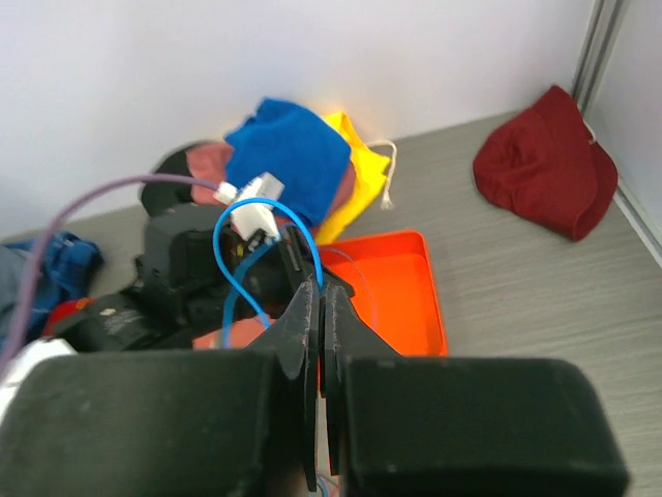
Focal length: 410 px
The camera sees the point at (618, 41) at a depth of 22.0 inches.
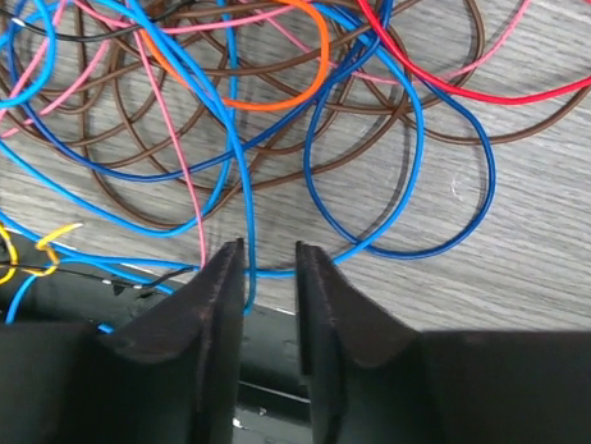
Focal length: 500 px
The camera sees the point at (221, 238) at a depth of 6.4 inches.
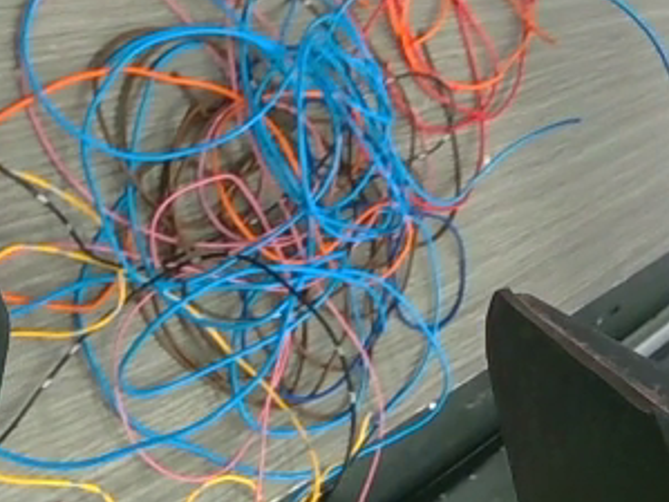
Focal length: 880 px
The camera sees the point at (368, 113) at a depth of 14.2 inches.
